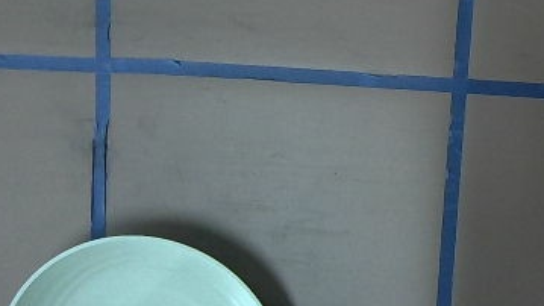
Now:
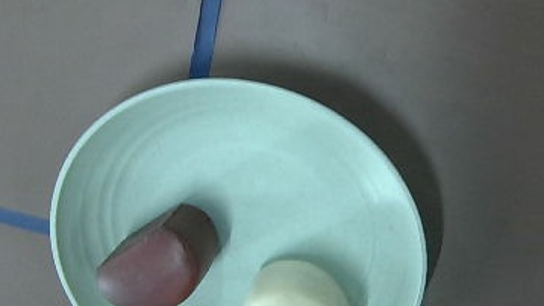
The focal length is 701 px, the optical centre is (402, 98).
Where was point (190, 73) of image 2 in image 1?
[90, 239]
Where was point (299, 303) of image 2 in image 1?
out of view
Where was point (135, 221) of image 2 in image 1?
out of view
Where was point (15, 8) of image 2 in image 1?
out of view
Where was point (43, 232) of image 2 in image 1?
out of view
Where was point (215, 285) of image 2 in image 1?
out of view
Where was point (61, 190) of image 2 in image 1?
out of view
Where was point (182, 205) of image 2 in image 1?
out of view
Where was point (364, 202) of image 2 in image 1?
out of view
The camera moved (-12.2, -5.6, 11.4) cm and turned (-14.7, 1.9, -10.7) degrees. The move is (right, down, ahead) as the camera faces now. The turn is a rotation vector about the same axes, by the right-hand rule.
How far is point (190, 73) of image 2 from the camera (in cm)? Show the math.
Match in image 1: (90, 239)
Lens distortion: small
With the camera's turn undone = (90, 239) rotated by (14.7, -1.9, 10.7) degrees = (60, -4)
Parallax in x = 60 - 190 = -130 px
Pixels from centre = 60 - 402 = -342 px
Depth = (focal length * move right - pixels from centre * move ahead) / parallax = (701 * (-12.2) - (-342) * 11.4) / (-130) = (-8552.2 - (-3898.8)) / (-130) = -4653.4 / (-130) = 35.8 cm
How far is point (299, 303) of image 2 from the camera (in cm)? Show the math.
Match in image 1: out of view, so can't triangulate
Depth: about 36.5 cm
